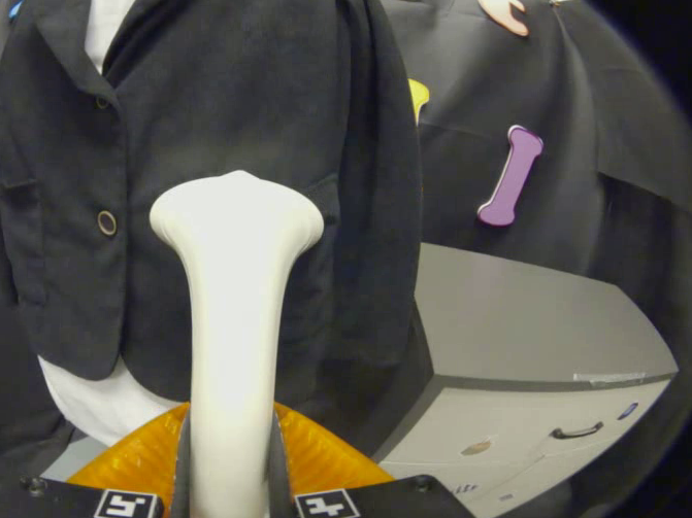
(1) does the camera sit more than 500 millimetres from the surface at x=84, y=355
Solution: No.
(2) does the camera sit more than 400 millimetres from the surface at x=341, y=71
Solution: No.
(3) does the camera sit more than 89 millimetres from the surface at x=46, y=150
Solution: Yes.
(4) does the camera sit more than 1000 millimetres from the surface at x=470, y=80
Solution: No.
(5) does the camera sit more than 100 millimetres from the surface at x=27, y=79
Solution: Yes.
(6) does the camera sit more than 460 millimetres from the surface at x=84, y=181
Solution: No.
